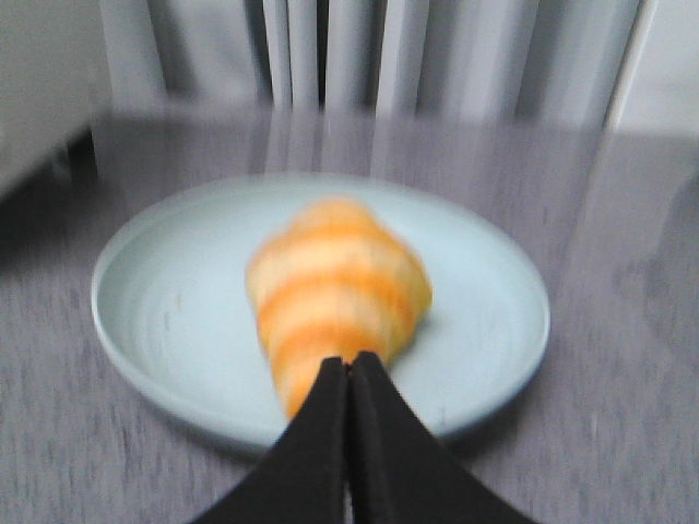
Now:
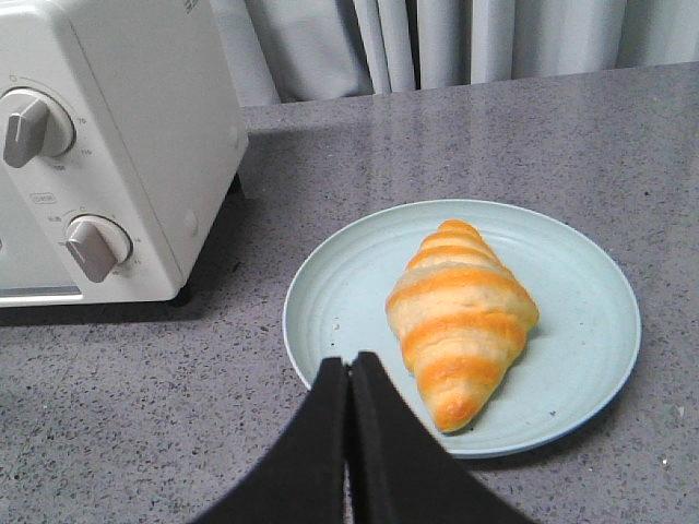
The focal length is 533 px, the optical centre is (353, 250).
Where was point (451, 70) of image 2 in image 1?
[357, 90]
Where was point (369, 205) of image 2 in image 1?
hidden
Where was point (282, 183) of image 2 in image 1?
[147, 160]
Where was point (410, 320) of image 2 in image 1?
[272, 277]
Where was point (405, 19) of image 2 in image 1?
[315, 29]
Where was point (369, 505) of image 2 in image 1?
on the gripper
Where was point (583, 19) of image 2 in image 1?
[488, 64]
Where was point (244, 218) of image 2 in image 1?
[87, 185]
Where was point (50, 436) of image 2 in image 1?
out of view
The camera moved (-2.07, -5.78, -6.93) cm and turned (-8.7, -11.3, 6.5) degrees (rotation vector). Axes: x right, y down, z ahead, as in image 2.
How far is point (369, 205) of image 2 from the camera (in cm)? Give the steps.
Same point in image 1: hidden, so can't triangulate
Depth by eye ≈ 44.5 cm
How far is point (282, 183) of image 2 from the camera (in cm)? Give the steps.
Same point in image 1: (147, 160)
Lens distortion: small
With the camera's turn undone = (147, 160) rotated by (8.7, 11.3, -6.5) degrees = (243, 99)
Shift in y = 99 - 183 = -84 px
Pixels from centre = 99 - 250 = -151 px
Depth = (focal length · move down - pixels from centre · move ahead) / shift = (533 · (-5.78) - (-151) · (-6.93)) / (-84) = (-3080.74 - 1046.43) / (-84) = -4127.17 / (-84) = 49.1 cm
